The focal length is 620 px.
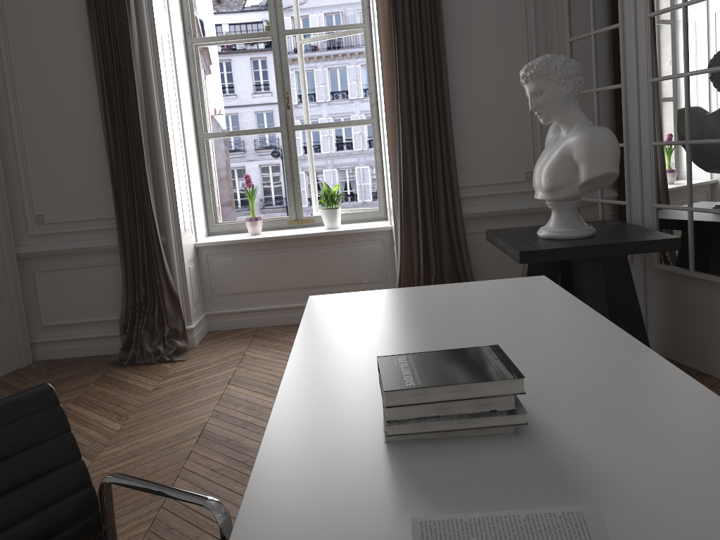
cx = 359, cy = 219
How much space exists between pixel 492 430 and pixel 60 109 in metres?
3.99

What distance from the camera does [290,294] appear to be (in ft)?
15.5

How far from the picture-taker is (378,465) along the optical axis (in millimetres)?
1069

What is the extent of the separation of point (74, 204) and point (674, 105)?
149 inches

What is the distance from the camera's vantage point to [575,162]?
2960mm

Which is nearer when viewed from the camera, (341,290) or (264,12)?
(341,290)

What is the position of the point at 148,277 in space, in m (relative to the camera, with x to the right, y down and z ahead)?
(-1.44, 0.39, 4.21)

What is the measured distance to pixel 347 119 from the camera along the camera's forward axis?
7.73 m

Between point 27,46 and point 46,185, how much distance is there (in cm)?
93

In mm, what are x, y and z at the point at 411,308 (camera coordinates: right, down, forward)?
(171, 294, 2060)

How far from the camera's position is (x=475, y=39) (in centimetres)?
417

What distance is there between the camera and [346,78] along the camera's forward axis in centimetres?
767

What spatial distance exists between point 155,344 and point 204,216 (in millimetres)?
1180

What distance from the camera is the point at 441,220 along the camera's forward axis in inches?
164

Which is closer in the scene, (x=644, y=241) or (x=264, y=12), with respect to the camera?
(x=644, y=241)

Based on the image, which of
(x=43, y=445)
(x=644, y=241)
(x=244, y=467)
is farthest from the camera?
(x=644, y=241)

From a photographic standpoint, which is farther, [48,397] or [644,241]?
[644,241]

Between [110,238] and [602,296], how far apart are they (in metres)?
3.20

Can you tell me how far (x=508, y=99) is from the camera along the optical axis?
4.22 metres

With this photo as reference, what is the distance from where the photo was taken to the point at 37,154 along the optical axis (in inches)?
167

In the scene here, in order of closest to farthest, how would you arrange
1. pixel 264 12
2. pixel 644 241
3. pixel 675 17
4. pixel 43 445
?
pixel 43 445 → pixel 644 241 → pixel 675 17 → pixel 264 12

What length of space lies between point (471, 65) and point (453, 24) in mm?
290

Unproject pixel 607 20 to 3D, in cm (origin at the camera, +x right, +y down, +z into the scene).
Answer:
(141, -114, 356)
